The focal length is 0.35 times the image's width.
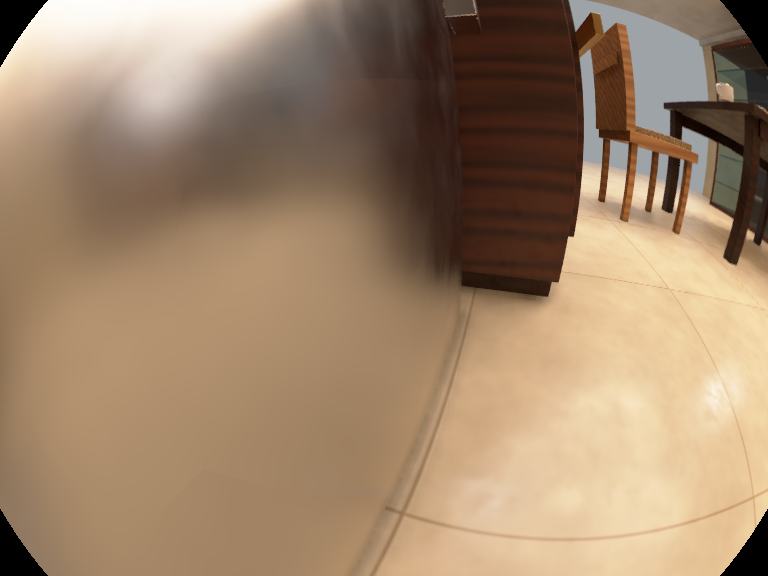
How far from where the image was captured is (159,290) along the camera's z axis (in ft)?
0.133

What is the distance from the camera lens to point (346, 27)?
0.075 metres

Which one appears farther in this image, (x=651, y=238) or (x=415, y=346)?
(x=651, y=238)

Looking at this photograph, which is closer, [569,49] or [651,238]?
[569,49]

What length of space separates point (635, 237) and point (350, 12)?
1.221 metres

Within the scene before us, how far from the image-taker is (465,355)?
1.360ft

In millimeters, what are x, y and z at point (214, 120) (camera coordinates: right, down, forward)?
(-39, -38, 44)

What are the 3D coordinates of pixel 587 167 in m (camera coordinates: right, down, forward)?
(2.751, -1.629, 2.610)

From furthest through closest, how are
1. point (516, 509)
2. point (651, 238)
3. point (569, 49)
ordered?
point (651, 238) > point (569, 49) > point (516, 509)

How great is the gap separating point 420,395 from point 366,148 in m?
0.254

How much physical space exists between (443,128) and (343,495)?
32.7 cm

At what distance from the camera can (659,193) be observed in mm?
1537

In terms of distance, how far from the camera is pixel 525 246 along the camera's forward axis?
45.8 centimetres

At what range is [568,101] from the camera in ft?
0.935

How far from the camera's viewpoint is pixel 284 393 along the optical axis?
8.0cm

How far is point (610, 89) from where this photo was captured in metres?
0.677

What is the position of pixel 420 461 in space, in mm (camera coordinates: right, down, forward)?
(44, 211, 275)

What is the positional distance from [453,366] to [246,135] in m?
0.408

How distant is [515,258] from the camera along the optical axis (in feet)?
1.573

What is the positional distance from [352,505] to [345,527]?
0.022 m

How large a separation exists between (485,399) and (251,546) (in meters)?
0.345

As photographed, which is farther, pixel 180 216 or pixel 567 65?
pixel 567 65

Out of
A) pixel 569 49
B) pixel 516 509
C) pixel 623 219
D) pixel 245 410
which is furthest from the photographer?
pixel 623 219
